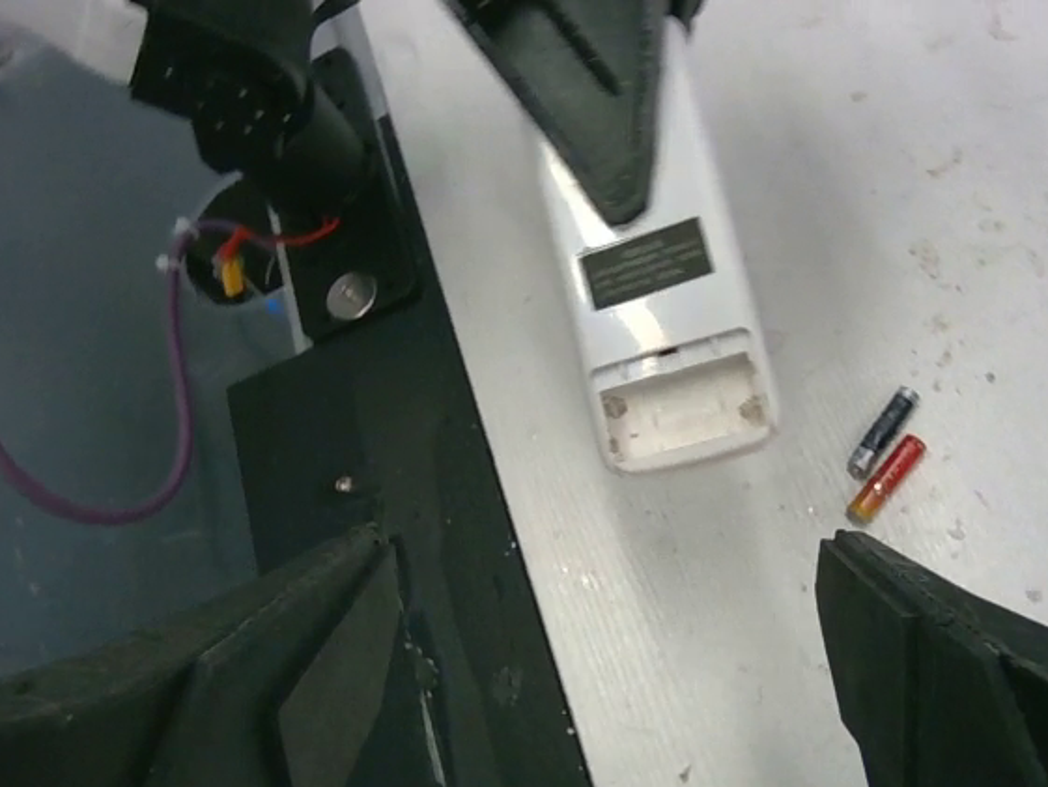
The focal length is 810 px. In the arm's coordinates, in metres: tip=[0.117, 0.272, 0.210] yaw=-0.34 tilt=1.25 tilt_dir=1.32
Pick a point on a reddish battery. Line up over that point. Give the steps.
Reddish battery: pixel (905, 457)
Spot straight below the gripper: (746, 664)
Offset right in the image ≈ 0.072 m
Offset up in the image ≈ 0.081 m
Image right, in the arm's axes = (cos(yaw), sin(yaw)) = (cos(-0.34), sin(-0.34)) = (0.943, -0.333)
Image up, in the arm's axes = (-sin(yaw), cos(yaw)) = (0.333, 0.943)
Move = offset right × image right + offset up × image up = 0.072 × (0.943, -0.333) + 0.081 × (0.333, 0.943) = (0.095, 0.052) m
Target = tip + move = (0.117, 0.272) + (0.095, 0.052) = (0.212, 0.324) m
Distance to move = √(0.095² + 0.052²) = 0.108 m
Lined up before the move (within 0.02 m)? 0.108 ≥ 0.02, so no
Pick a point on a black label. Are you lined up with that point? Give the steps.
Black label: pixel (658, 260)
Spot straight below the gripper: (746, 664)
Offset right in the image ≈ 0.000 m
Offset up in the image ≈ 0.096 m
Image right, in the arm's axes = (cos(yaw), sin(yaw)) = (cos(-0.34), sin(-0.34)) = (0.943, -0.333)
Image up, in the arm's axes = (-sin(yaw), cos(yaw)) = (0.333, 0.943)
Move = offset right × image right + offset up × image up = 0.000 × (0.943, -0.333) + 0.096 × (0.333, 0.943) = (0.032, 0.091) m
Target = tip + move = (0.117, 0.272) + (0.032, 0.091) = (0.149, 0.363) m
Distance to move = √(0.032² + 0.091²) = 0.096 m
Lined up (within 0.02 m)? 0.096 ≥ 0.02, so no
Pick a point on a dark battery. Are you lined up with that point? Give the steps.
Dark battery: pixel (905, 400)
Spot straight below the gripper: (746, 664)
Offset right in the image ≈ 0.076 m
Offset up in the image ≈ 0.106 m
Image right, in the arm's axes = (cos(yaw), sin(yaw)) = (cos(-0.34), sin(-0.34)) = (0.943, -0.333)
Image up, in the arm's axes = (-sin(yaw), cos(yaw)) = (0.333, 0.943)
Move = offset right × image right + offset up × image up = 0.076 × (0.943, -0.333) + 0.106 × (0.333, 0.943) = (0.107, 0.075) m
Target = tip + move = (0.117, 0.272) + (0.107, 0.075) = (0.224, 0.347) m
Distance to move = √(0.107² + 0.075²) = 0.131 m
Lined up (within 0.02 m)? 0.131 ≥ 0.02, so no
